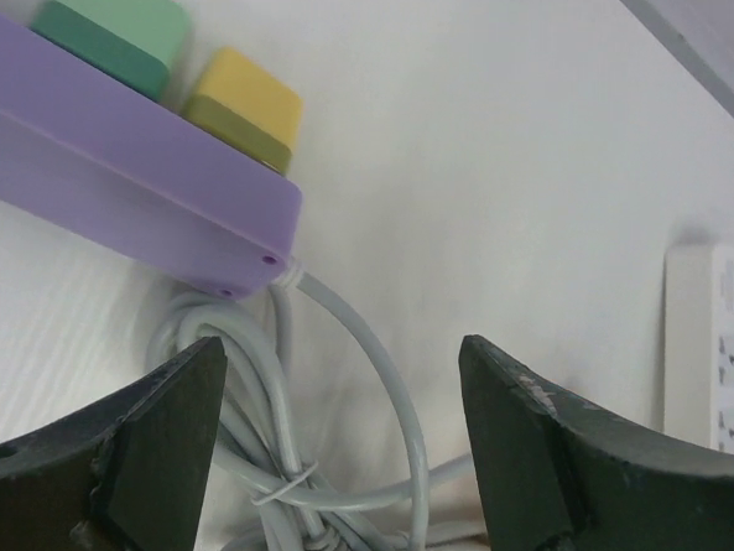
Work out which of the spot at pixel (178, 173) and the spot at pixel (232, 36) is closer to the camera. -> the spot at pixel (178, 173)
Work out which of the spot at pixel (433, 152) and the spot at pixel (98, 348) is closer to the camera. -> the spot at pixel (98, 348)
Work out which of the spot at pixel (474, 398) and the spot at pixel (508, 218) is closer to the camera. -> the spot at pixel (474, 398)
